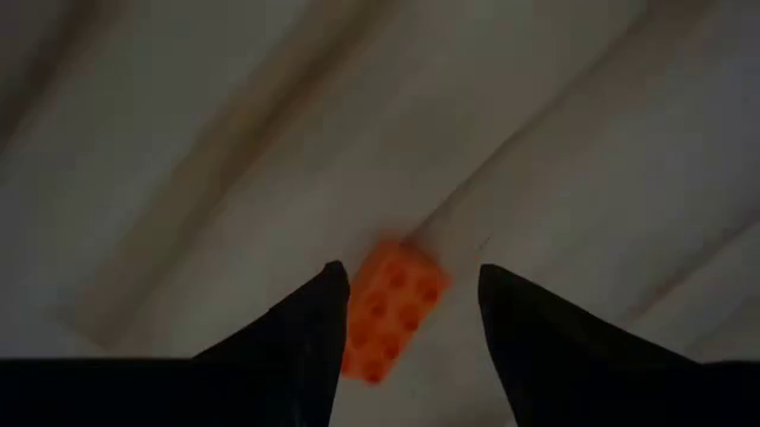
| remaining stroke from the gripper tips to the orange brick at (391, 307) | 44mm |
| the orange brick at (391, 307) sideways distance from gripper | left 7mm |
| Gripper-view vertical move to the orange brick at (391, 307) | down |
